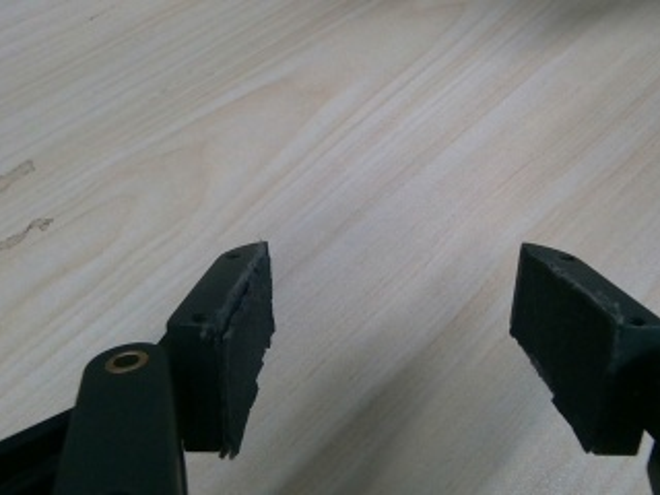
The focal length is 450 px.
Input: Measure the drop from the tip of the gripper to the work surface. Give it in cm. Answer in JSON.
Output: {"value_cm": 3.1}
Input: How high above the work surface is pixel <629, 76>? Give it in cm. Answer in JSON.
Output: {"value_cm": 0.0}
